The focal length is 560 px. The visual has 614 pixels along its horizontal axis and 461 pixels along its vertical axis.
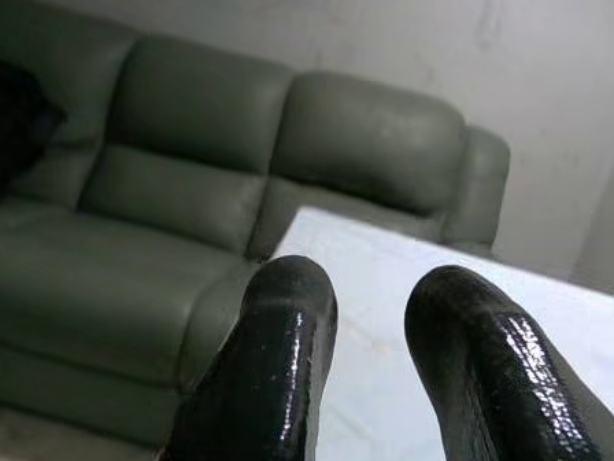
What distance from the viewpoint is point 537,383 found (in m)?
0.06

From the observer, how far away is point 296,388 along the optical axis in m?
0.06

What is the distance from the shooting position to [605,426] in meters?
0.06

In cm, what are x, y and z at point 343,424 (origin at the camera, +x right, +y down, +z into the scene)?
(2.4, 12.9, 36.6)

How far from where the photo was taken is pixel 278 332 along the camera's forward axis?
7.4cm

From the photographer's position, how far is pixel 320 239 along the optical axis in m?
0.74

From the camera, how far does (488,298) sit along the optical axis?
0.08m

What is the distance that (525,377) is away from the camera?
0.212 feet

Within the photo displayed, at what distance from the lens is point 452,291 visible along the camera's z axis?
0.290 ft

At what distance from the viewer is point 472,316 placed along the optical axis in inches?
3.07
